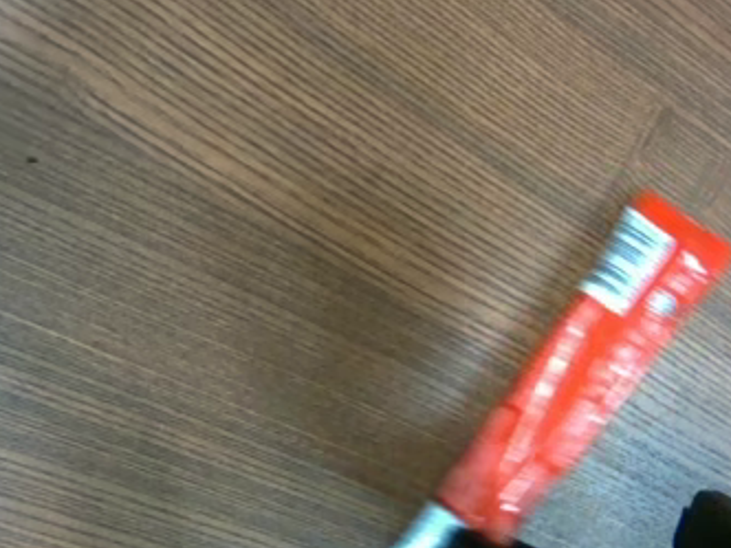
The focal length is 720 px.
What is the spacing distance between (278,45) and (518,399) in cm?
13.7

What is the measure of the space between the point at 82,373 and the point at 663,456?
0.677 feet

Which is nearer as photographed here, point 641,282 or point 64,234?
point 64,234

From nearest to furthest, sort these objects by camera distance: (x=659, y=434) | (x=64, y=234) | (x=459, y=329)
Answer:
(x=64, y=234), (x=459, y=329), (x=659, y=434)

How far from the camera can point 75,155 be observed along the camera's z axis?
18.7 cm

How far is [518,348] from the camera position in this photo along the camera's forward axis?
241mm

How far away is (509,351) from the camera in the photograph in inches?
9.45

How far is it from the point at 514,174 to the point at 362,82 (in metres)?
0.058

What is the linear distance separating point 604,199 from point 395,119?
0.260 ft

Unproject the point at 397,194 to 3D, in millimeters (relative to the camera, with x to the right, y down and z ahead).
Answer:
(9, -24, 219)

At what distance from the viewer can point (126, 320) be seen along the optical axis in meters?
0.197

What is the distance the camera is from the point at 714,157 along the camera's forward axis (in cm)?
25.6

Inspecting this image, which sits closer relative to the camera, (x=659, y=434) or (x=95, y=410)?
(x=95, y=410)

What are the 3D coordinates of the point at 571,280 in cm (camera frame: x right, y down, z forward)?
(6.9, 0.2, 24.4)

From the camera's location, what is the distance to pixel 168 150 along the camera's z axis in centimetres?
19.4

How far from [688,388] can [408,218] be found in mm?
129

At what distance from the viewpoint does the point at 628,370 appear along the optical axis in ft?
0.818

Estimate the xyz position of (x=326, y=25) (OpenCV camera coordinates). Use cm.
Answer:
(-1.1, -7.1, 20.4)

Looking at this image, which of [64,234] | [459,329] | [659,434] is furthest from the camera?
[659,434]

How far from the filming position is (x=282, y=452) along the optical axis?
0.717 ft

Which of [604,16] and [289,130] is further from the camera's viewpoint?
[604,16]

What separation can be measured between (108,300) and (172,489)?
0.197 ft

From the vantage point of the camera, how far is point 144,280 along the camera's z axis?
19.7 cm
